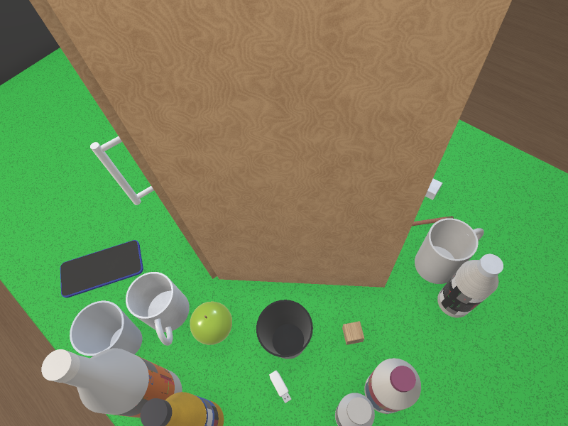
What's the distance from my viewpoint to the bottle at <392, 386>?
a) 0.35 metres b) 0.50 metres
b

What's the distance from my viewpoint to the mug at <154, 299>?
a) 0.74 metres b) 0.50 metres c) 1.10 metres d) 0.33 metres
a

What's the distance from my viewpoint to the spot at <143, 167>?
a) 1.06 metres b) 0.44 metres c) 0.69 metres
b

